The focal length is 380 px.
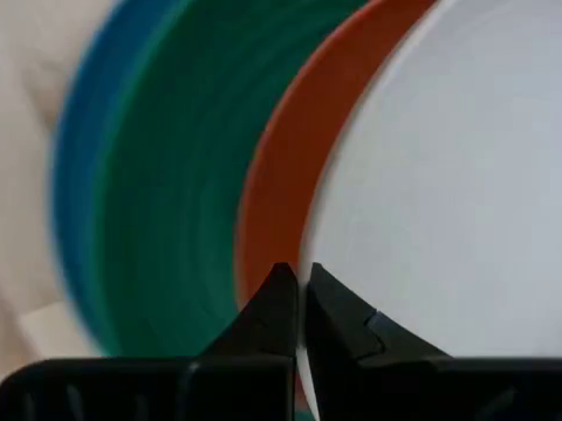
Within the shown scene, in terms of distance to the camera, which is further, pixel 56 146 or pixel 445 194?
pixel 56 146

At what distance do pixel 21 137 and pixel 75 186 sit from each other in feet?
0.098

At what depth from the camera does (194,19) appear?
0.151 m

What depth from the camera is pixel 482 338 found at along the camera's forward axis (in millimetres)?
141

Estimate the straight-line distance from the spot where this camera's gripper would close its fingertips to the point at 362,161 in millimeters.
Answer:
38

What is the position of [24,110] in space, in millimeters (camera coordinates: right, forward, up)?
(-106, 151, 41)

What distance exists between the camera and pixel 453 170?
12.3cm

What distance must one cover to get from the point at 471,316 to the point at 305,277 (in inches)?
3.07

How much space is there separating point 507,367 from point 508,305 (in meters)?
0.123

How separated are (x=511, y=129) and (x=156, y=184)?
0.135 m

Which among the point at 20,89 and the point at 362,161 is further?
the point at 20,89

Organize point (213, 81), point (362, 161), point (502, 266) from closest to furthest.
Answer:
point (362, 161) < point (502, 266) < point (213, 81)

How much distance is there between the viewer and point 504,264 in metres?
0.136

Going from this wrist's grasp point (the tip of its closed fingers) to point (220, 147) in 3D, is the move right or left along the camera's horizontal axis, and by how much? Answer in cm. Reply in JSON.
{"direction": "left", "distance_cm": 3.4}

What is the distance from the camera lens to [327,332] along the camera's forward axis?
78 mm

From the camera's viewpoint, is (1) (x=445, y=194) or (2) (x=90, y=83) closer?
(1) (x=445, y=194)

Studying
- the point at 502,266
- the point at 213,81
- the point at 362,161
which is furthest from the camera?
the point at 213,81

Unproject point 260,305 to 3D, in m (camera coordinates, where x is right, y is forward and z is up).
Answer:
(-0.004, 0.077, -0.019)

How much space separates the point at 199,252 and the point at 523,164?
13.5 centimetres

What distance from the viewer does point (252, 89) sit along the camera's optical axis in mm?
167

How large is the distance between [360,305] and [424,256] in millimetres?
59

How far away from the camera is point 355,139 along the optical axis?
113 mm

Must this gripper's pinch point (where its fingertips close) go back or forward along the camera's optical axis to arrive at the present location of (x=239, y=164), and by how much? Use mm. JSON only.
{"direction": "forward", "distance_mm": 64}

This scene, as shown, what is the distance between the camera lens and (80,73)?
0.490ft

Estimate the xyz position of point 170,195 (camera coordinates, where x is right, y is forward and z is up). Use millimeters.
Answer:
(-49, 167, 7)

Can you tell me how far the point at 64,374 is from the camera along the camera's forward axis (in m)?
0.033

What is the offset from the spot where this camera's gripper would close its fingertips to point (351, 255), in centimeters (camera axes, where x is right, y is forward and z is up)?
(1.6, 1.2, 0.5)
